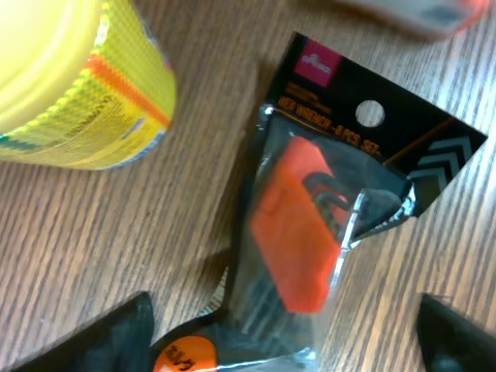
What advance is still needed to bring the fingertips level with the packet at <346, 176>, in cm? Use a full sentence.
For the fingertips to be even with the packet at <346, 176>, the arm must advance 3.8 cm.
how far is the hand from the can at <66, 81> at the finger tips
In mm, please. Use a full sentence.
The gap between the jaw tips and the can at <66, 81> is about 76 mm.
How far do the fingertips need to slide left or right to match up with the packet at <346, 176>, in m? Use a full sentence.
The side offset from the fingertips to the packet at <346, 176> works out to 0.022 m right.
